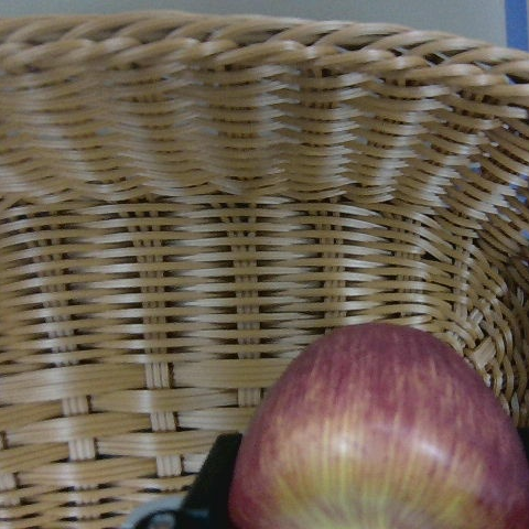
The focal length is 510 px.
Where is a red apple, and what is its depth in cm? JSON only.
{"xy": [384, 430], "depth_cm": 11.3}
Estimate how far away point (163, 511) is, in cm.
10.6
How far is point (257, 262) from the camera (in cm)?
19.8
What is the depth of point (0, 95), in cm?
14.1
